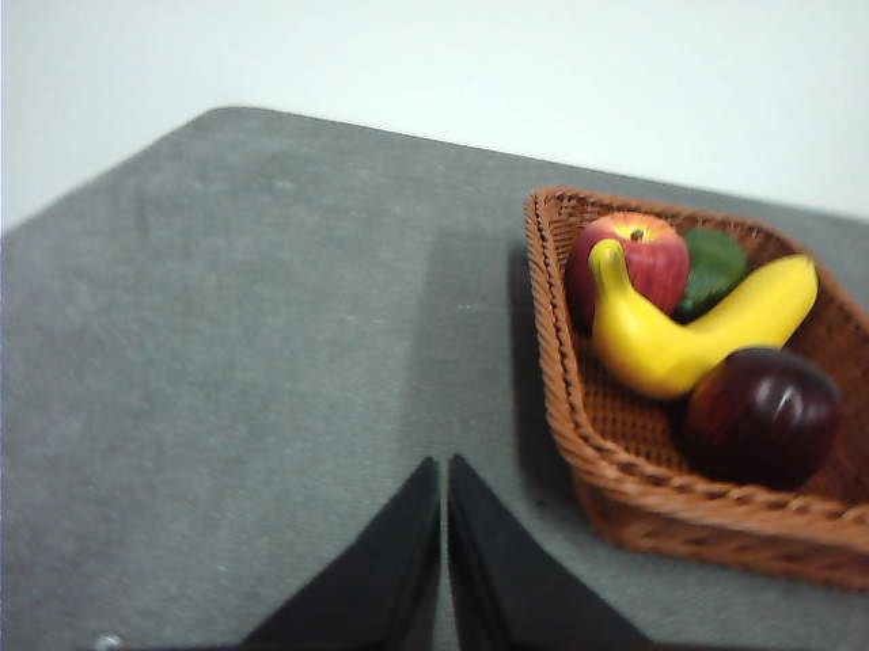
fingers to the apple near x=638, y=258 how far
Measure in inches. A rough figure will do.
10in
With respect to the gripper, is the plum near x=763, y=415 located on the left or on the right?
right
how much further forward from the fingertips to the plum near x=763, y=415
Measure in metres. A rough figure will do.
0.12m
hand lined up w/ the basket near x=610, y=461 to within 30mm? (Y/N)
N
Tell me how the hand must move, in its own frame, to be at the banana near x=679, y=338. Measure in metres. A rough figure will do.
0.12m right / 0.04m down / 0.18m forward
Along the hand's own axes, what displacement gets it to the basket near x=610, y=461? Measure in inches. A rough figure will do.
2in right / 2in down / 3in forward
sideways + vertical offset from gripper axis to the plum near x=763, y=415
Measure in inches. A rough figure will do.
5in right / 2in down
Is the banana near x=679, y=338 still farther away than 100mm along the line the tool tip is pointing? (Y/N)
Y
